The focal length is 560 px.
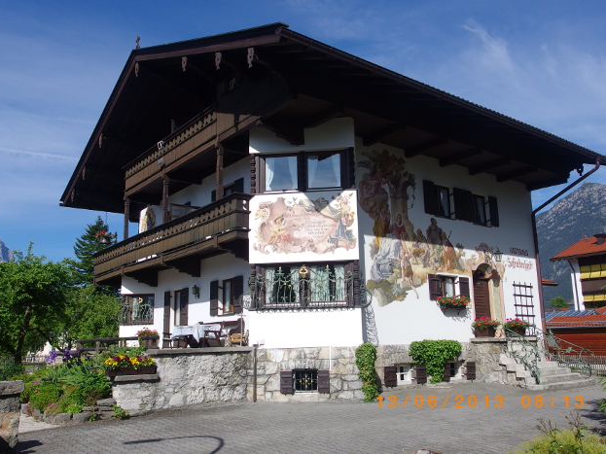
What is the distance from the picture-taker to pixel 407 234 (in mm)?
16192

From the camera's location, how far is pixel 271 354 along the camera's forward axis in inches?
555

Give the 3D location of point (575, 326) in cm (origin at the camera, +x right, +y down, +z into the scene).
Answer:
(1114, 406, 2279)

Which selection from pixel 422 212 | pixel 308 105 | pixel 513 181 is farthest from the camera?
pixel 513 181

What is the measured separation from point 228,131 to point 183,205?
4.54 m

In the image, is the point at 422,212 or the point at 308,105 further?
the point at 422,212

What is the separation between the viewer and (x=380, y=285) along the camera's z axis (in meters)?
15.2

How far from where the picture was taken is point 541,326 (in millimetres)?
19690

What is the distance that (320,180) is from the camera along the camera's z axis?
14.9 m

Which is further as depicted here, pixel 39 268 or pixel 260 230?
pixel 39 268

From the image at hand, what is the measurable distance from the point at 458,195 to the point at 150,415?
37.8 feet

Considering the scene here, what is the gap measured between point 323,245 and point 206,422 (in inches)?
206

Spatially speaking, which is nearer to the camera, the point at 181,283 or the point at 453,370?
the point at 453,370

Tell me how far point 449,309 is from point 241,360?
21.5ft

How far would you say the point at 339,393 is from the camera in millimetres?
13668

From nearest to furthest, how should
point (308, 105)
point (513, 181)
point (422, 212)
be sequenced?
point (308, 105) → point (422, 212) → point (513, 181)

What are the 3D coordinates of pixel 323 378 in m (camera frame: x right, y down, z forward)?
(0.50, 3.71, 13.73)

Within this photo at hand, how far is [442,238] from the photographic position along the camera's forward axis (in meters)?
17.2

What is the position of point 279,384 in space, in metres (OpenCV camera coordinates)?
(-0.58, 3.91, 13.94)

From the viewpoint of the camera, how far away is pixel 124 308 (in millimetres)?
21713

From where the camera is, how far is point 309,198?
14694 mm

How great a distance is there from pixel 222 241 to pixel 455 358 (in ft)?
24.9

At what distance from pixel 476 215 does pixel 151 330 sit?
1237 cm
